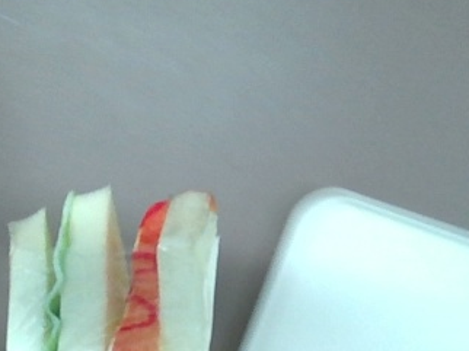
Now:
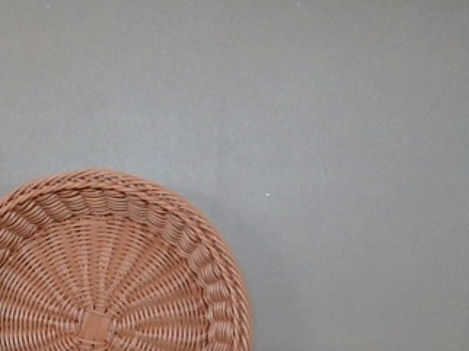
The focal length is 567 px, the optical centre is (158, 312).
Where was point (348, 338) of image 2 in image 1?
hidden
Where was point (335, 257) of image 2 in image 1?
[81, 135]
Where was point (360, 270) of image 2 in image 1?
[109, 162]
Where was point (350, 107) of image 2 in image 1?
out of view
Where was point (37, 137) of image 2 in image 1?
out of view
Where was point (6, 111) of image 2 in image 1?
out of view
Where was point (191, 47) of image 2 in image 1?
out of view
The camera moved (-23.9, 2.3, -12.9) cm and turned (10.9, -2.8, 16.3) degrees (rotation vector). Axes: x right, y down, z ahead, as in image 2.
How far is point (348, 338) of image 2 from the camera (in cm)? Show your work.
Same point in image 1: hidden, so can't triangulate
Estimated depth: about 58.0 cm
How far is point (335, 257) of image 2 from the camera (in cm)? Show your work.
Same point in image 1: (81, 135)
Lens distortion: small
With the camera's turn undone = (81, 135) rotated by (-10.9, 2.8, -16.3) degrees = (81, 271)
Disparity in x = 81 - 335 = -254 px
Pixels from centre = 81 - 158 = -77 px
Depth = (focal length * move right - pixels from centre * move ahead) / disparity = (567 * (-23.9) - (-77) * (-12.9)) / (-254) = (-13551.3 - 993.3) / (-254) = -14544.6 / (-254) = 57.3 cm
